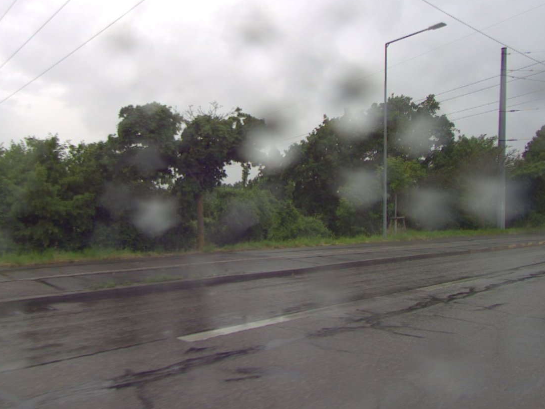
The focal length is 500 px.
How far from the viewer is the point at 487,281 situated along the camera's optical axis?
1128cm

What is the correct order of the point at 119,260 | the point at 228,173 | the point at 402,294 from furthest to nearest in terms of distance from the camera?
the point at 228,173
the point at 119,260
the point at 402,294

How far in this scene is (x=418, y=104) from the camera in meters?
35.1

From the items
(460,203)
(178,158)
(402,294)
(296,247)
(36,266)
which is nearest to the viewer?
(402,294)

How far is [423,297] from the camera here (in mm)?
9090

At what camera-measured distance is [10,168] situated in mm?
13439

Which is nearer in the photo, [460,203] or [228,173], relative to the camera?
[228,173]

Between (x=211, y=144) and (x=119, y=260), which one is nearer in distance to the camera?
(x=119, y=260)

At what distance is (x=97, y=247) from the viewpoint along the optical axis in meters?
11.9

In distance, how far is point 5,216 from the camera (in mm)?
12893

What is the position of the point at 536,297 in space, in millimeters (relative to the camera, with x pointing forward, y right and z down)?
(9375, 4422, 1536)

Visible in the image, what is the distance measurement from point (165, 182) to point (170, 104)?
4.46 m

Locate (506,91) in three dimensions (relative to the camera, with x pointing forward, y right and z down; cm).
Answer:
(3456, 1456, -687)

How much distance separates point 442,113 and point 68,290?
32.6 metres

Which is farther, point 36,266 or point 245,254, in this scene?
point 245,254

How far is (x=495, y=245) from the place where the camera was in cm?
2243

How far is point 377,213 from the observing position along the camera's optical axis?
28134mm

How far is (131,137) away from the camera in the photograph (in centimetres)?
1315

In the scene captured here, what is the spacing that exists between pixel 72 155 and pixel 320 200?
1936 cm

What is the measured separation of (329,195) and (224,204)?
516 inches

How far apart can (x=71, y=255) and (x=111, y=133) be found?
3.87 metres

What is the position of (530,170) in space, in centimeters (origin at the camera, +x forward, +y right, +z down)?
(3738, 1727, -220)

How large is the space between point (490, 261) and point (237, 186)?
33.1 ft
